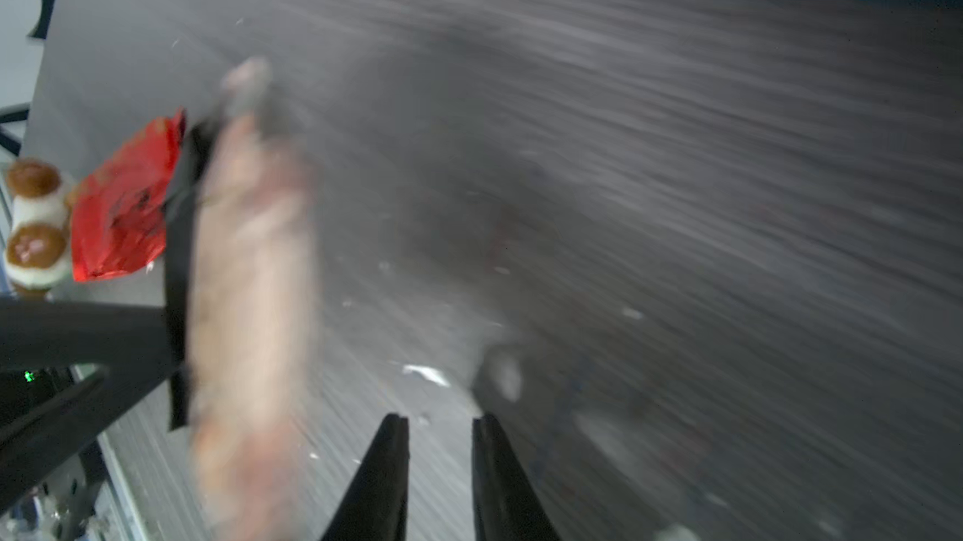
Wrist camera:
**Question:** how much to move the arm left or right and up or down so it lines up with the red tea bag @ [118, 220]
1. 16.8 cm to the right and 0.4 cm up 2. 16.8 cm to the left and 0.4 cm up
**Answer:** 2

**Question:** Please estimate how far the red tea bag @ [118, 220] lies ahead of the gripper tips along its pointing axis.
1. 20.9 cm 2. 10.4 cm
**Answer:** 2

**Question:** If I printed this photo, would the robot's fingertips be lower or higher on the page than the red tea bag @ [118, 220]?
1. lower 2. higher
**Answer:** 1

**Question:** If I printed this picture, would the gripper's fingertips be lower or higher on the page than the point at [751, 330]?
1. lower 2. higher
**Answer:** 1

